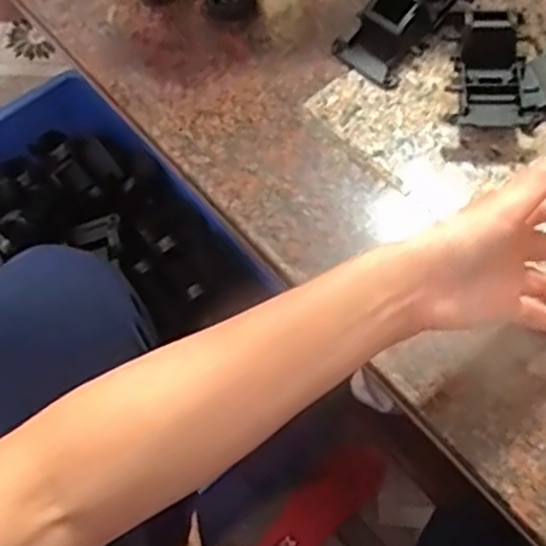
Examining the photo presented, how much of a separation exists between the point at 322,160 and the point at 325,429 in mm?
570

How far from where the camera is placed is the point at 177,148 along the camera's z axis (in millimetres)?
600

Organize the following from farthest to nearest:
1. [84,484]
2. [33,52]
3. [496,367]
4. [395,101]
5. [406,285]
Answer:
[33,52], [395,101], [496,367], [406,285], [84,484]

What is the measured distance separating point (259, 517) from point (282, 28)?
2.312 ft

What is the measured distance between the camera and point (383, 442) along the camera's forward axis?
3.424ft

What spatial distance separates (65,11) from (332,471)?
2.318ft

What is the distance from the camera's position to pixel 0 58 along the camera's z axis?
152.5 centimetres

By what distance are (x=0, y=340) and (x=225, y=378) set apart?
147mm

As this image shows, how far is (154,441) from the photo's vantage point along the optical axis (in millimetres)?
344

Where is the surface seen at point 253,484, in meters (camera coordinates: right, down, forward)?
(-0.026, 0.311, 1.047)

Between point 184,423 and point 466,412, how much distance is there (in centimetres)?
21.1

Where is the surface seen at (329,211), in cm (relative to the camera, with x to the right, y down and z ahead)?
(4.5, -4.8, 55.1)

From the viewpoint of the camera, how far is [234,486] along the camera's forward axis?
40.98 inches

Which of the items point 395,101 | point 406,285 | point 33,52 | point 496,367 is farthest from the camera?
point 33,52

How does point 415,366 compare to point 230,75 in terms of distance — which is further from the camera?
point 230,75

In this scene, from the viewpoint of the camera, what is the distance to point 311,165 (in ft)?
1.886

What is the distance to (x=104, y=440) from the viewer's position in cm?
33.7

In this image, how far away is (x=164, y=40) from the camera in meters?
0.682

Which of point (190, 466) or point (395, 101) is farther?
point (395, 101)

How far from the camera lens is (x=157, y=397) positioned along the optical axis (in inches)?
13.56

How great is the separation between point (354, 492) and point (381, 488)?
4.2 cm

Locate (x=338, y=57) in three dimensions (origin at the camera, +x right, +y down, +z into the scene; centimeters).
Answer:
(5.9, -19.1, 62.3)

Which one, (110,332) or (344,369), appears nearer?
(344,369)
